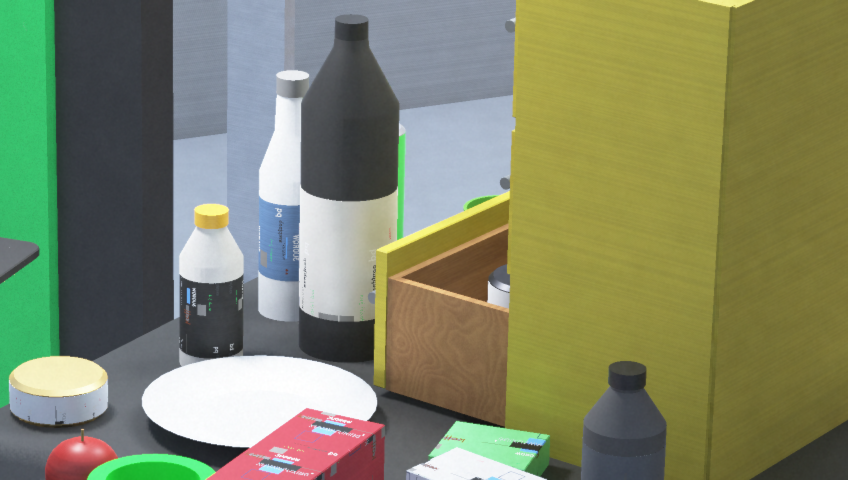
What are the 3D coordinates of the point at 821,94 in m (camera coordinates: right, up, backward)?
(0.328, 0.120, -2.815)

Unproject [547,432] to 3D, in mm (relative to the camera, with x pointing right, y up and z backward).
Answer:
(105, -163, -2894)

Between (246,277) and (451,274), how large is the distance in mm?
2853

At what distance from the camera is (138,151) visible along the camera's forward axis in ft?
13.606

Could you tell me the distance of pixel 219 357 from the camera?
305.1cm

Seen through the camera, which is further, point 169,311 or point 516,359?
point 169,311

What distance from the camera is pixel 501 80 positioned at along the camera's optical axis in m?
6.911

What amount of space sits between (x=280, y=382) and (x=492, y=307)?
22.4 centimetres

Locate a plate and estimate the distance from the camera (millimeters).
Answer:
(251, 397), 2996 millimeters

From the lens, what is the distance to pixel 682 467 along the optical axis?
9.243 feet

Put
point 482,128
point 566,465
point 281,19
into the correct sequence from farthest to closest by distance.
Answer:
point 482,128, point 281,19, point 566,465

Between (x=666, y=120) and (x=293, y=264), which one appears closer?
(x=666, y=120)

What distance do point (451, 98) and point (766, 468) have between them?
4.020 m

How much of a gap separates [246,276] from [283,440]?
10.340 ft

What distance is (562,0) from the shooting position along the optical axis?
276.3 centimetres

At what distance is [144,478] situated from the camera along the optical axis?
275.9cm

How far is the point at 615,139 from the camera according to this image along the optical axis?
108.99 inches

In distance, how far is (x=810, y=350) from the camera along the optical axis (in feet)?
9.524
